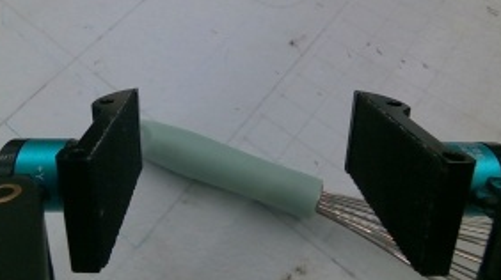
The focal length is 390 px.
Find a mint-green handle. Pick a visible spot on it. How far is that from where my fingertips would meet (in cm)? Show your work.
Where the fingertips would meet: at (240, 124), depth ≈ 11.4 cm
Mint-green handle: at (180, 149), depth ≈ 21.9 cm
Ahead = object depth - fingertip depth = 21.9 - 11.4 = 10.5 cm
Right of the fingertips ≈ -2.5 cm
Down from the fingertips ≈ 2.1 cm
Total distance = √(ahead² + right² + down²) = √(10.5² + (-2.5)² + 2.1²) = 11.0 cm
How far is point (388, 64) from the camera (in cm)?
26.0
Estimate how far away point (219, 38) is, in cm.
28.1
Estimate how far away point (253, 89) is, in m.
0.258
